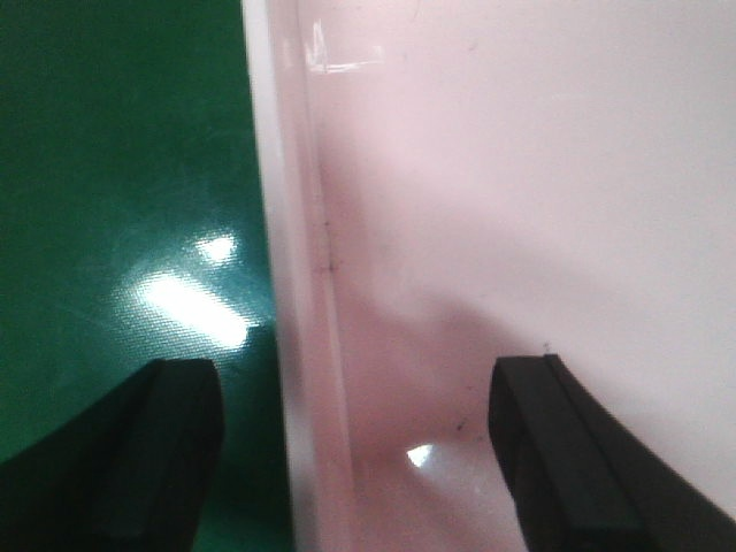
The bin at x=518, y=173 appears at a camera distance of 196 millimeters.
In the real scene, the bin at x=518, y=173 and the point at x=43, y=213 are separated by 164 millimeters, point to point.
Measured from the camera, the point at x=702, y=426 is 189 millimeters away.
The distance of the point at x=267, y=229 from the point at x=702, y=426 is about 158 millimeters.
The real-world distance between the point at x=201, y=307 and the point at x=294, y=505 is approximately 71 millimeters.
The distance between the lens and the point at x=201, y=307 is 195 millimeters.
The point at x=294, y=505 appears at a camera distance of 169 millimeters.
The actual distance between the point at x=96, y=243 and the point at x=294, y=338 is close to 79 millimeters.
